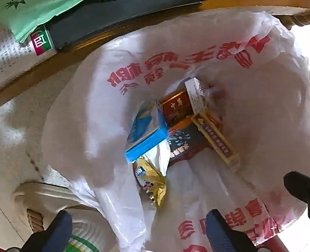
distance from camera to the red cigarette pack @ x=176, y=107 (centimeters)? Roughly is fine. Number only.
33
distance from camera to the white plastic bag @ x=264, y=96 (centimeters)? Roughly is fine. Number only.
22
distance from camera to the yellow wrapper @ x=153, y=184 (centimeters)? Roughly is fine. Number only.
28
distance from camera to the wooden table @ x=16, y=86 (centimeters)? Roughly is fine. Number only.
17
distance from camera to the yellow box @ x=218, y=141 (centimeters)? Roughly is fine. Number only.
26
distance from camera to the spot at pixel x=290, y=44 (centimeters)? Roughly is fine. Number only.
15
